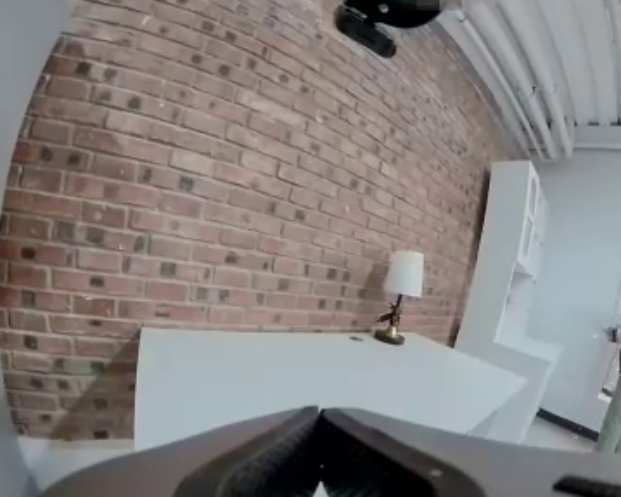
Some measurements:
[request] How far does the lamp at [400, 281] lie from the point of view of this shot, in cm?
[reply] 100.5 cm
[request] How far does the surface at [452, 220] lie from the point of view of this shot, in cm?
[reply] 143.0 cm
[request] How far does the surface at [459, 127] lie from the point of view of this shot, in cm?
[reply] 138.2 cm
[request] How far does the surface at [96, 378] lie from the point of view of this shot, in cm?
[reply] 55.5 cm
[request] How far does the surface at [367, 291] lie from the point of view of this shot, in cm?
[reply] 109.4 cm
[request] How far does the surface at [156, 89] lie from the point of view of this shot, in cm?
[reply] 59.6 cm
